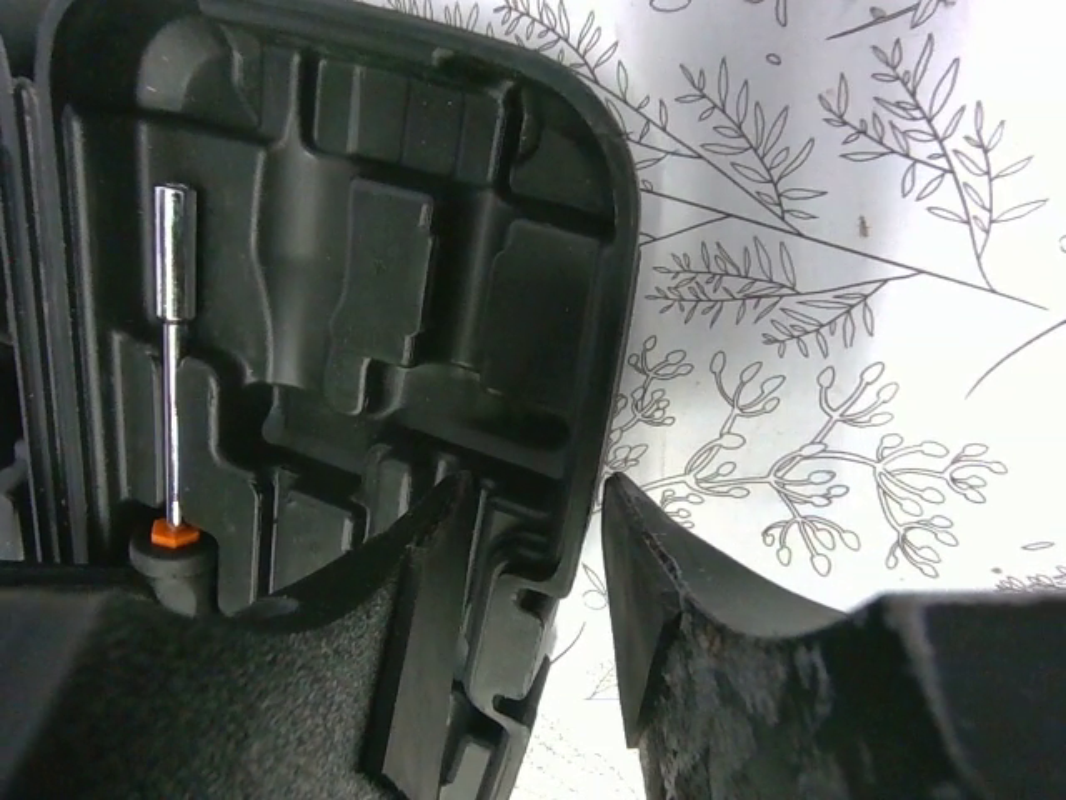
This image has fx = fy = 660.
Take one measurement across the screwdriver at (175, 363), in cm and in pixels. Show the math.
Actual span ≈ 10.3 cm
Edges: (175, 184), (175, 549)
Span in pixels = 549 - 184 = 365 px
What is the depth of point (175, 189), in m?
0.159
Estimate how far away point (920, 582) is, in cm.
15.2
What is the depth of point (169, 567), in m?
0.188
